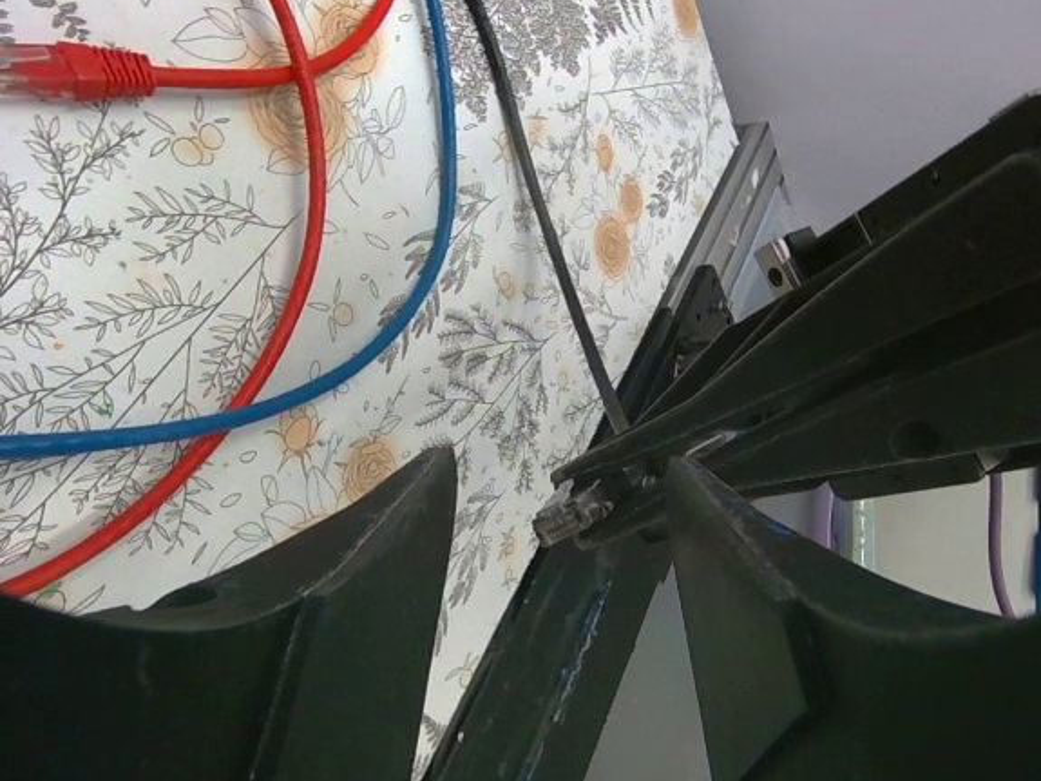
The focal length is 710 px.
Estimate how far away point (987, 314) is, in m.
0.138
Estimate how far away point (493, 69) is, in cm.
34.7
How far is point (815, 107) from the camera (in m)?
0.616
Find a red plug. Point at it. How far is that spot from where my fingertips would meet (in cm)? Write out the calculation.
Where the fingertips would meet: at (558, 469), depth ~ 14.9 cm
Red plug: at (66, 69), depth ~ 18.8 cm
Forward = object depth - fingertip depth = 18.8 - 14.9 = 3.9 cm
Right of the fingertips ~ -13.2 cm
Down from the fingertips ~ -10.2 cm
Straight-line distance = sqrt(forward**2 + right**2 + down**2) = sqrt(3.9**2 + (-13.2)**2 + (-10.2)**2) = 17.1 cm
